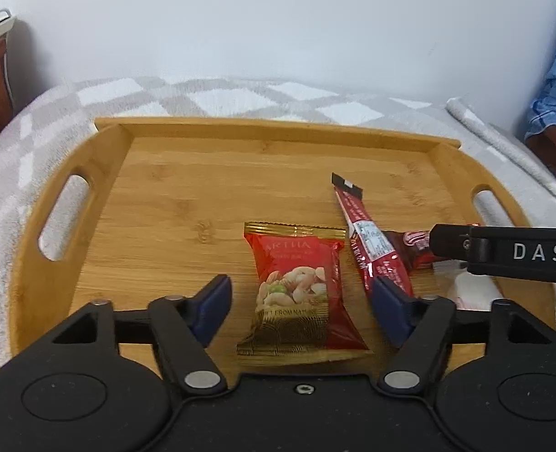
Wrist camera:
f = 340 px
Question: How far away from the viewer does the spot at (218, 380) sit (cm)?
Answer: About 6.4 centimetres from the camera.

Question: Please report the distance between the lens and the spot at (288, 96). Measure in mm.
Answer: The depth is 437 millimetres.

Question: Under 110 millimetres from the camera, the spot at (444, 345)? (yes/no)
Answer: yes

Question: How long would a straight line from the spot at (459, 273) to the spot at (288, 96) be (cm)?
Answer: Around 33.1 centimetres.

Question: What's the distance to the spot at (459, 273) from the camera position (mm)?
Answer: It's 202 millimetres away.

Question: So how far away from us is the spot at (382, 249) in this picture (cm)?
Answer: 20.9 centimetres from the camera.

